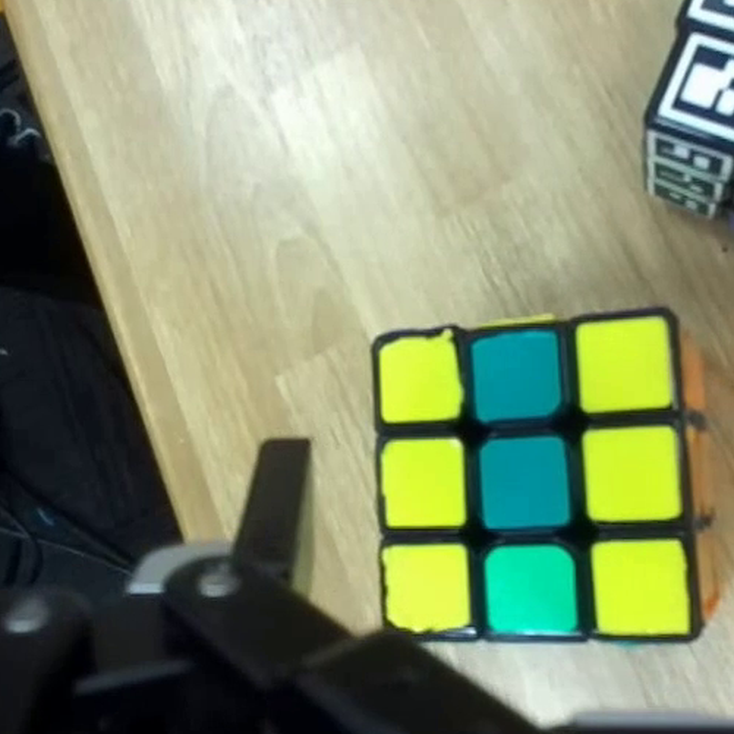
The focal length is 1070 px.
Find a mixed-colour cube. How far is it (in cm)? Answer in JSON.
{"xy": [545, 500], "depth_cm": 17.5}
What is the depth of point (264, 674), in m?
0.10
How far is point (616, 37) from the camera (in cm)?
23.9
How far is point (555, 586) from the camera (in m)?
0.17
